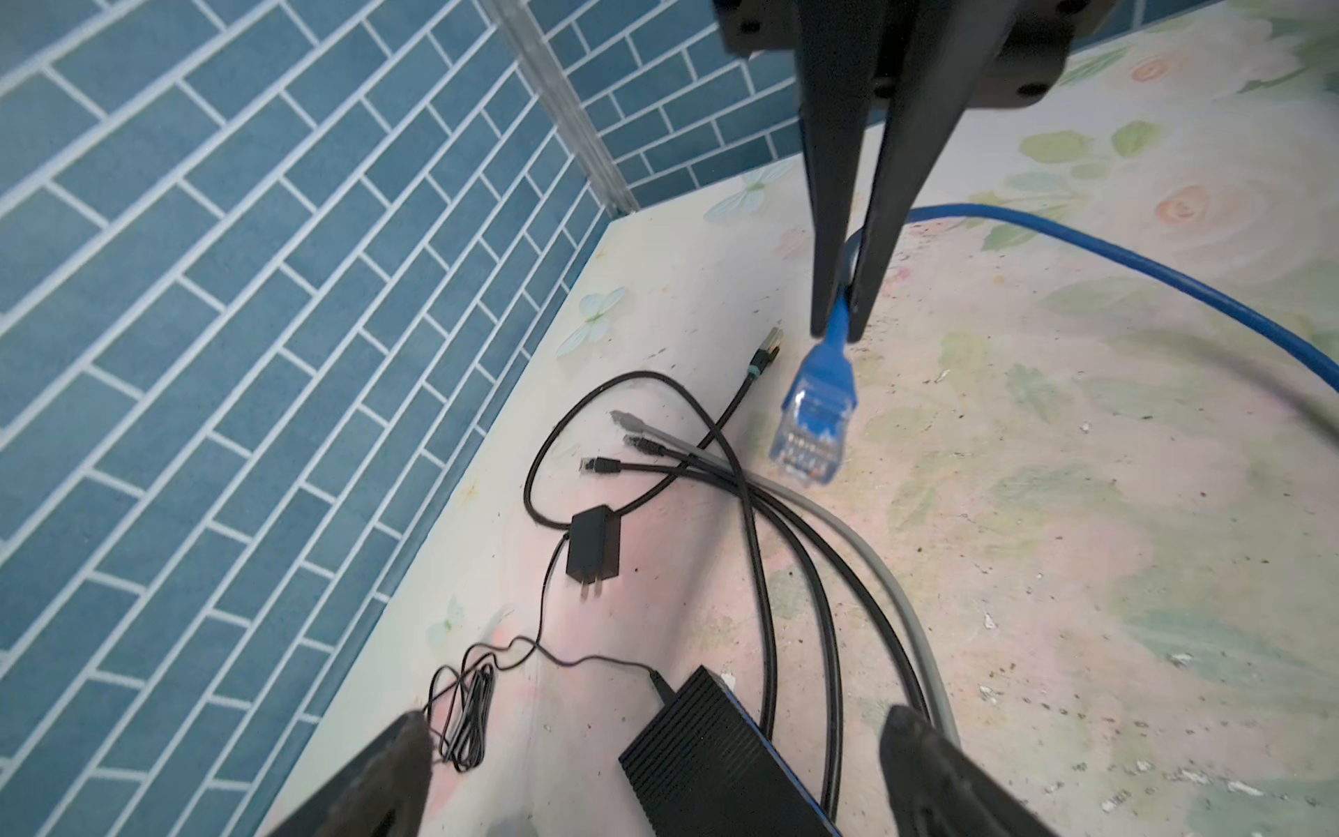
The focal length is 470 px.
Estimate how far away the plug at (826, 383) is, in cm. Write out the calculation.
True size ~ 1.3 cm
Endpoints: (796, 375), (855, 391)
Size in the image = sqrt((855 - 796)**2 + (391 - 375)**2) = 61 px
Distance from the camera = focal length * true size / size in the image = 470 * 1.3 / 61 = 10.0 cm
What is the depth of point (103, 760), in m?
0.38
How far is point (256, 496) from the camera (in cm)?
44.5
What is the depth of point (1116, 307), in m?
0.27
